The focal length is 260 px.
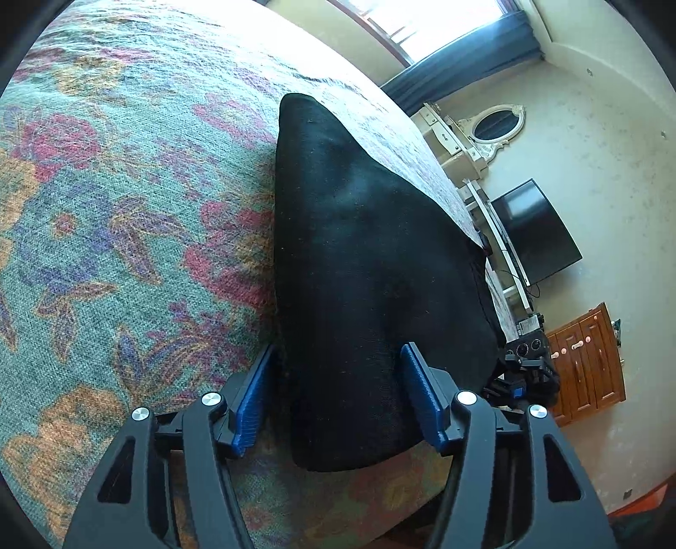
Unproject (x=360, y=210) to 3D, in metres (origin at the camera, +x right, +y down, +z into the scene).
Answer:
(0.014, -0.045, 0.158)

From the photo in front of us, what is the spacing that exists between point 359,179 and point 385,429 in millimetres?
160

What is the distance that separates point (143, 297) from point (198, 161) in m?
0.086

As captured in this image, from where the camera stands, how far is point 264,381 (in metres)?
0.088

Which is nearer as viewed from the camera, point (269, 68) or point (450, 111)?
point (269, 68)

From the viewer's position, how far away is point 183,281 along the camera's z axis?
91 mm

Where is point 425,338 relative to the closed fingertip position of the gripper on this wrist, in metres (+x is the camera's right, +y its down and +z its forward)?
(0.055, 0.000, 0.021)

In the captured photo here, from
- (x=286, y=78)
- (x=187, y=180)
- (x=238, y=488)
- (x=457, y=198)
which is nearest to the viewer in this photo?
(x=238, y=488)

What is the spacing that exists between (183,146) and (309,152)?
0.259 ft

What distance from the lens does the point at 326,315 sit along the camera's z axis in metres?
0.103

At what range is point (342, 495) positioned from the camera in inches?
4.08

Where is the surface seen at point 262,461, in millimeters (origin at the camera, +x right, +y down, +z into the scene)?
(-30, 72, 82)

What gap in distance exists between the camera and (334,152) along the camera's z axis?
17.1 centimetres

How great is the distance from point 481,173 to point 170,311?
2.823 m

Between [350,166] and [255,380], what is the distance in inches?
6.23

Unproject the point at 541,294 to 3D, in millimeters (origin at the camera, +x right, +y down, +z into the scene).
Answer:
(1576, 98, 1543)

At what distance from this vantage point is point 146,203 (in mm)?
88

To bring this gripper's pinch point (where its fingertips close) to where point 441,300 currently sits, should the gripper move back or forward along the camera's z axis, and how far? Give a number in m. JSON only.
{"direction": "forward", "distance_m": 0.058}

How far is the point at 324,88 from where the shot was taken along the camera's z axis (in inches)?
15.01

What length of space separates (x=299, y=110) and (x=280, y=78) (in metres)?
0.170

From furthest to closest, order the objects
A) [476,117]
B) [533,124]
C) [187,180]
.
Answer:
[476,117], [533,124], [187,180]

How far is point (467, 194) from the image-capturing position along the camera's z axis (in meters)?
2.024

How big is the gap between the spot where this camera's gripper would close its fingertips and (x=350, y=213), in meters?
0.078

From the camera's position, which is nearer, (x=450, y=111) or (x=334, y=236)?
(x=334, y=236)

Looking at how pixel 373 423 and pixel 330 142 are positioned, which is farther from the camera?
pixel 330 142

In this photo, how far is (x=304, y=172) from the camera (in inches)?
5.43

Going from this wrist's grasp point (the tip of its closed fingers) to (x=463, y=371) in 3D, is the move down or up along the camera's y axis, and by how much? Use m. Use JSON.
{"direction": "down", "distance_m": 0.034}
